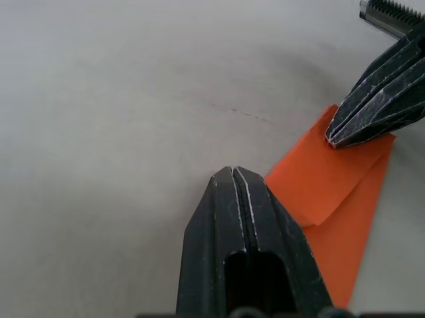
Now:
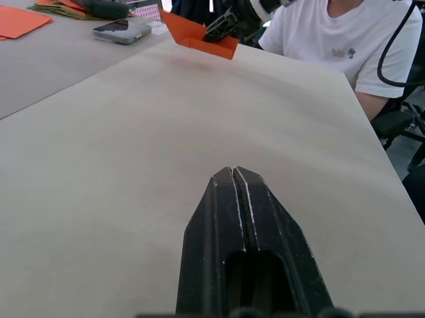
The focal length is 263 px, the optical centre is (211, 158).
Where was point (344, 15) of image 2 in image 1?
out of view
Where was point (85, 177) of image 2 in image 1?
[81, 29]
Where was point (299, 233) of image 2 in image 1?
on the gripper
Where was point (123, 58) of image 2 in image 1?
out of view
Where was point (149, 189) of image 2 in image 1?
[167, 51]
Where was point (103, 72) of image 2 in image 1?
out of view
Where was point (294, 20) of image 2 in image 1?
out of view
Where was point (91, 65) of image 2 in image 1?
out of view
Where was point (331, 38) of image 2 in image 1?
out of view
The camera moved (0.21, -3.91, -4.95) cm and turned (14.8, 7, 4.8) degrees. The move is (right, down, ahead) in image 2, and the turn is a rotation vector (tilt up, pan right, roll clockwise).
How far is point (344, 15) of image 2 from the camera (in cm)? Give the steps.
Same point in image 1: out of view, so can't triangulate
Estimated depth: about 76.4 cm
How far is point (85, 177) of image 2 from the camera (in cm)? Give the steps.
Same point in image 1: (81, 29)
Lens distortion: small
With the camera's turn undone = (81, 29) rotated by (-14.8, -7, -4.8) degrees = (44, 111)
Parallax in y = 111 - 177 = -66 px
Pixels from centre = 111 - 158 = -47 px
Depth = (focal length * move down - pixels from centre * move ahead) / parallax = (263 * (-3.91) - (-47) * (-4.95)) / (-66) = (-1028.33 - 232.65) / (-66) = -1260.98 / (-66) = 19.1 cm
